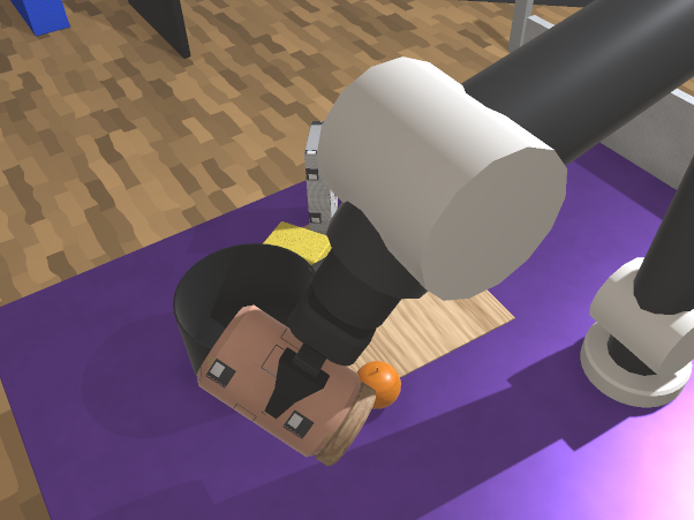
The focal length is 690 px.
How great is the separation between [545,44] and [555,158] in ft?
0.305

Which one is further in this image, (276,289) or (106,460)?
(276,289)

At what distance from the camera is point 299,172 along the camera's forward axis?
2.335 m

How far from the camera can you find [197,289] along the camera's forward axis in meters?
1.002

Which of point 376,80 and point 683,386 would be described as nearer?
point 376,80

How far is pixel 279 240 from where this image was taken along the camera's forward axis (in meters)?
1.129

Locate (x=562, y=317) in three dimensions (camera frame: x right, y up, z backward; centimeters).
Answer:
(32.5, -8.7, -104.8)

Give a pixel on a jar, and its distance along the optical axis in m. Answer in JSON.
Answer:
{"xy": [253, 383], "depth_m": 0.512}

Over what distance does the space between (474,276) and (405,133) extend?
0.097 m

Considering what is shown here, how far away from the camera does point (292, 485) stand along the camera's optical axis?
0.863 meters

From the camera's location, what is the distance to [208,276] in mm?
1008

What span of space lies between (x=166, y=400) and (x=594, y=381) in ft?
1.939

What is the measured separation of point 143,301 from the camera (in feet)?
3.575

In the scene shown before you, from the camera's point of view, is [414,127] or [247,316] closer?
[414,127]

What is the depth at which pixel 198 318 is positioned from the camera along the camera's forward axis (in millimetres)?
1027

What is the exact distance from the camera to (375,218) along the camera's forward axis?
0.411 meters

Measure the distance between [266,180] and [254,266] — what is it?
51.52 inches

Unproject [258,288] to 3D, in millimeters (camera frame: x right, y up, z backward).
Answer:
(-136, -45, -1067)
